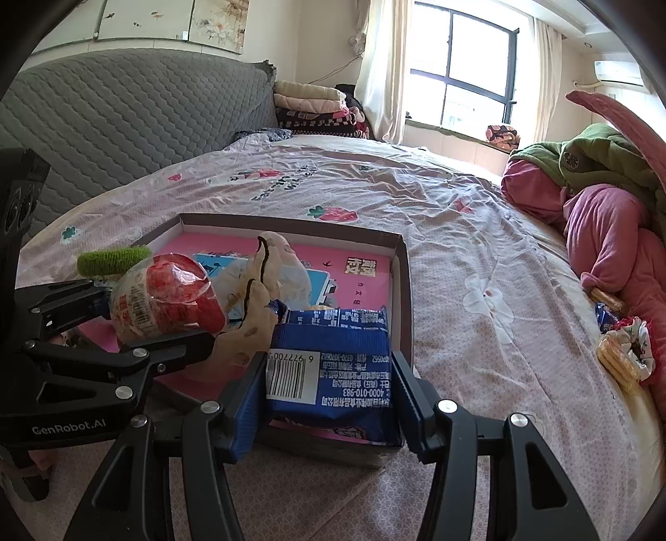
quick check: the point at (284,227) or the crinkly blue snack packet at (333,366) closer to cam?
The crinkly blue snack packet at (333,366).

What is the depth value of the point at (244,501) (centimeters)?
9.0 cm.

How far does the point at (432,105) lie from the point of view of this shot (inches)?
94.8 in.

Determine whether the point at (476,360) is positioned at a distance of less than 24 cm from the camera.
Yes.

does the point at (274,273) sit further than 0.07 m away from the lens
Yes.

